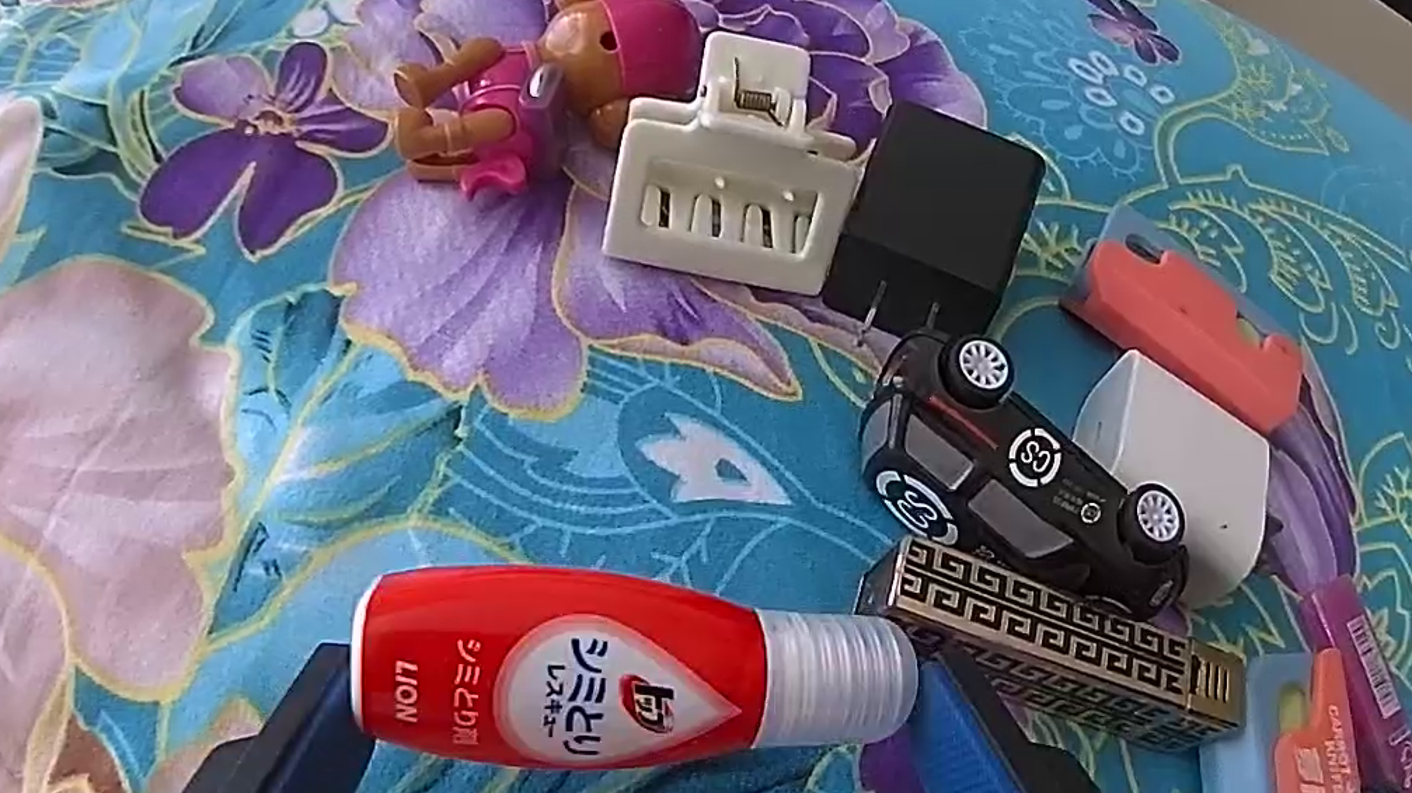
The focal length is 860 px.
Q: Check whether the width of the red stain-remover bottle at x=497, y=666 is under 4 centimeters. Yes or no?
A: Yes.
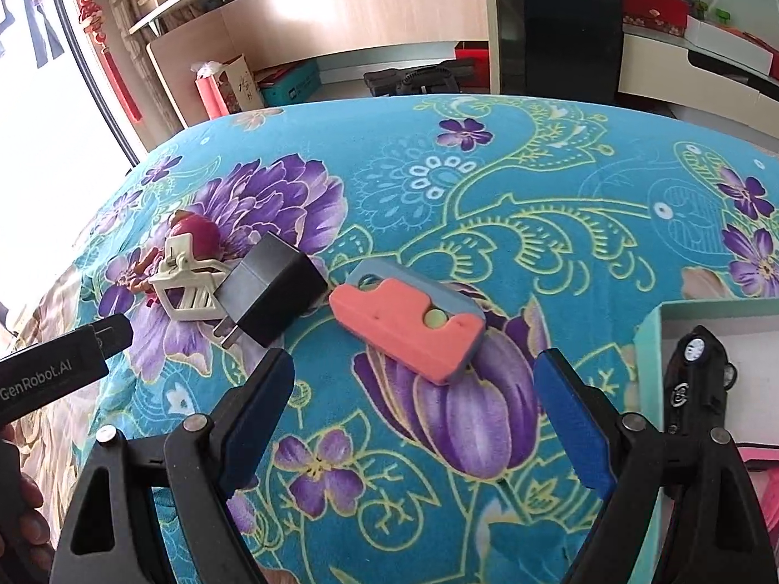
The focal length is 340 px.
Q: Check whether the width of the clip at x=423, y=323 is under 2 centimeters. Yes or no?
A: No.
